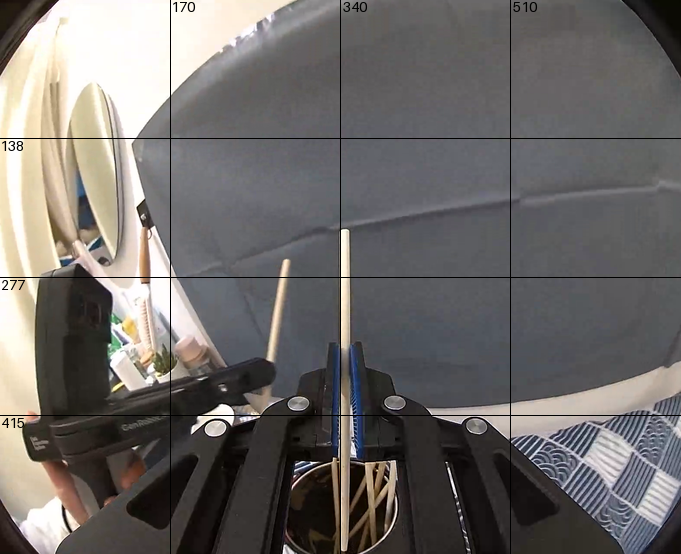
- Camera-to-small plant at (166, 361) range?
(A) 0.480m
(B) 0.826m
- A
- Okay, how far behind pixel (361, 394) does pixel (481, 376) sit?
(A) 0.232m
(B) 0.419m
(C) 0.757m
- A
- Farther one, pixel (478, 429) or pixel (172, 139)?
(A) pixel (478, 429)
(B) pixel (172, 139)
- B
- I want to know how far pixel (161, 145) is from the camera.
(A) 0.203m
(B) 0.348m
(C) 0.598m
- B
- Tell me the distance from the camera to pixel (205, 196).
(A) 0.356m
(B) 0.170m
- A
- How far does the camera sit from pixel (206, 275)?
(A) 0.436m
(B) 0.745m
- A
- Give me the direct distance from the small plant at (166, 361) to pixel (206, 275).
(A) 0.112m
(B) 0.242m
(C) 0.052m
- B
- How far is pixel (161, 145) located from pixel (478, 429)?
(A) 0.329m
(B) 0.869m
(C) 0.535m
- C
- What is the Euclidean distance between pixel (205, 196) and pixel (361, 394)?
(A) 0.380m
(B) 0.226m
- A
